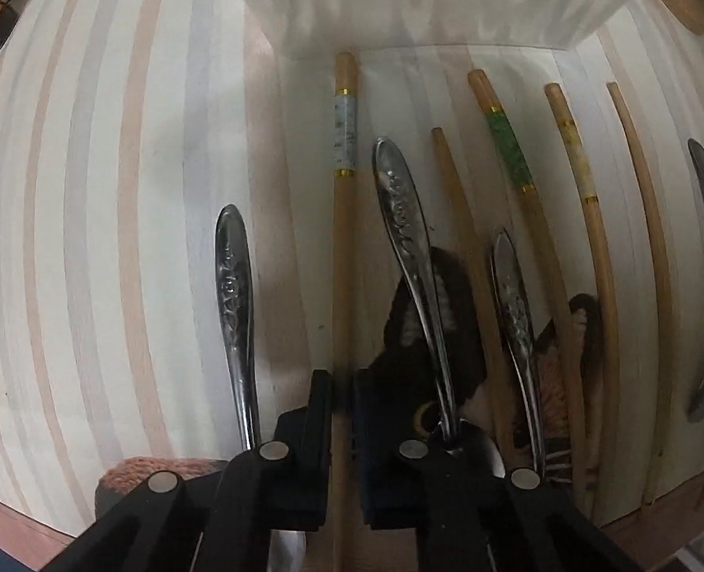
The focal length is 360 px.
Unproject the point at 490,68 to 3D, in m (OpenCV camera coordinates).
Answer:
(0.057, -0.088, 0.121)

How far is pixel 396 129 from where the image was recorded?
125mm

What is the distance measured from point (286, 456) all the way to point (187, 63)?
161 mm

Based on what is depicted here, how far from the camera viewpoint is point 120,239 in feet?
0.43

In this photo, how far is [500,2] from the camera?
9.2cm

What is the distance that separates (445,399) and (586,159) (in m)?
0.12

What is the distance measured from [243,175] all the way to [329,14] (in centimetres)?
6.8

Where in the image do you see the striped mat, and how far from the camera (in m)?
[72,240], 0.132 m

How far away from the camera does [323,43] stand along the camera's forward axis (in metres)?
0.12

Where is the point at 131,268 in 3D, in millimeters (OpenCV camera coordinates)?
(-92, -7, 131)

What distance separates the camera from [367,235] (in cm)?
12.4

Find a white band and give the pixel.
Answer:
[344, 131]

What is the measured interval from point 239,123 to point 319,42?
4.5cm

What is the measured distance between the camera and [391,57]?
12.1 centimetres

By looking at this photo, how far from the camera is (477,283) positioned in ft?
0.40

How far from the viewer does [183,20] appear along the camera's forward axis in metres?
0.13
